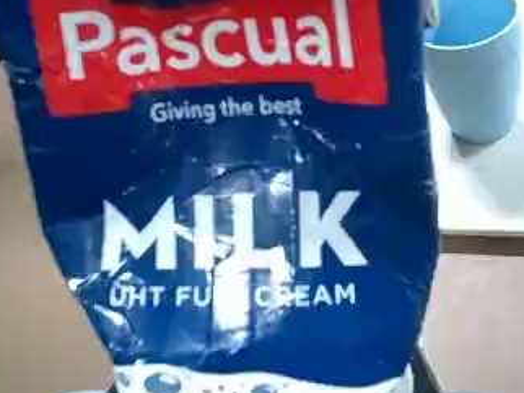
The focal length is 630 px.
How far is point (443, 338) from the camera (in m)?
0.392
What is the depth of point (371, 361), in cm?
10.0
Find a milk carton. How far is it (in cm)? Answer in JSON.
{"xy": [231, 116], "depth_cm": 10.0}
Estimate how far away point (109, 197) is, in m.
0.104
